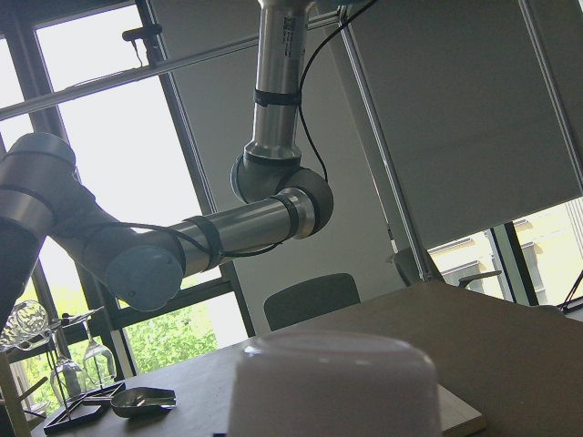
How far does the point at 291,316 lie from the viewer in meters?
1.833

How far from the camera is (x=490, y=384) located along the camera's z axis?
608 mm

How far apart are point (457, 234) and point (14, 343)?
2.478 metres

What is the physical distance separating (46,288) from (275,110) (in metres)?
0.998

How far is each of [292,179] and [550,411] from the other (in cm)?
52.9

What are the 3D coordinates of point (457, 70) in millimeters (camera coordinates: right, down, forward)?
(1070, -972, 2732)

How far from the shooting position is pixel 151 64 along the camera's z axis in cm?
133.5

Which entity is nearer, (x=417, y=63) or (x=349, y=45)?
(x=349, y=45)

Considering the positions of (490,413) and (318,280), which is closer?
(490,413)

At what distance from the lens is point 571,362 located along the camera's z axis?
0.596 metres

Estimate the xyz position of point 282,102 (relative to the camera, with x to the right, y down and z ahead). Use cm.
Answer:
(-1.7, -21.6, 77.0)

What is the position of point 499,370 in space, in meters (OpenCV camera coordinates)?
(0.315, 0.226, 0.641)

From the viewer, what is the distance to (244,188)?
862 mm

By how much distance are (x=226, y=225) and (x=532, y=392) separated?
1.554ft

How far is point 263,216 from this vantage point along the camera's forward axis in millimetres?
681

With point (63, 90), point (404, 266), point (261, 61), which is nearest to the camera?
point (261, 61)

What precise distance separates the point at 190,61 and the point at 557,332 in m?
1.223

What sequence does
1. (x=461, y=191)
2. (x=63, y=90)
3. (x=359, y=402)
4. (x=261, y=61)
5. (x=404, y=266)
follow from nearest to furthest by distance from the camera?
(x=359, y=402) < (x=261, y=61) < (x=63, y=90) < (x=404, y=266) < (x=461, y=191)

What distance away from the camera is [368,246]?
2.600 meters

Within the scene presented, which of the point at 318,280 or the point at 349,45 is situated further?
the point at 318,280

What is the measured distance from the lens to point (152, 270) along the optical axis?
1.706 ft

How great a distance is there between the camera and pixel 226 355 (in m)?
1.235

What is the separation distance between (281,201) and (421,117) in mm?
2254
